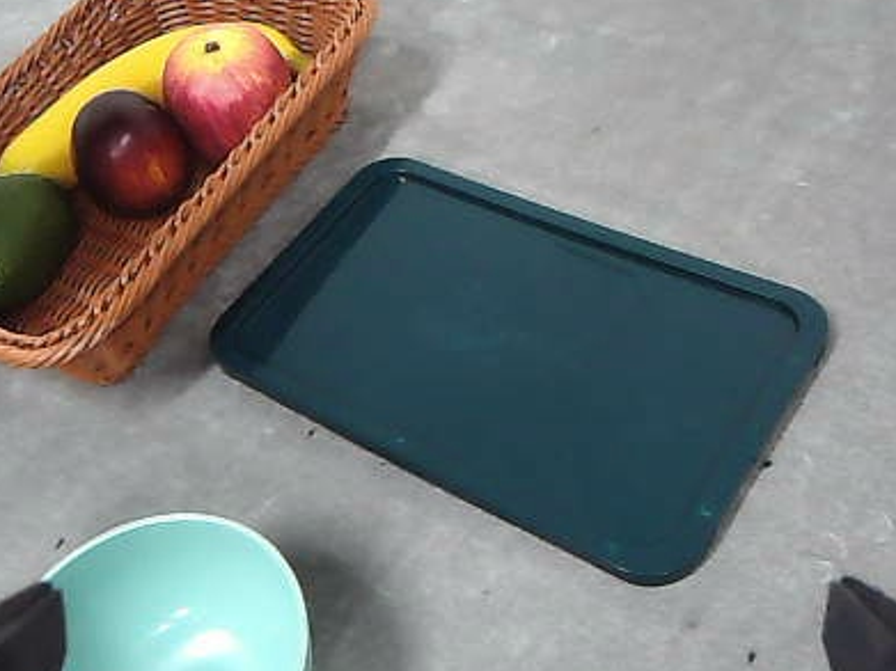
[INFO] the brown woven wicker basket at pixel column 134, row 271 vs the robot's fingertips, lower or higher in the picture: higher
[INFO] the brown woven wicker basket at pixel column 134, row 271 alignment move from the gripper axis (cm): left 14.3 and down 6.0
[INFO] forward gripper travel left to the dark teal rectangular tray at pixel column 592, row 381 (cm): 33.0
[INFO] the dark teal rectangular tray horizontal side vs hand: right
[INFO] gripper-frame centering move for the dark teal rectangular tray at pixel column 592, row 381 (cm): right 6.7 and down 10.4
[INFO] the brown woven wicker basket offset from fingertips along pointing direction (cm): 35.6
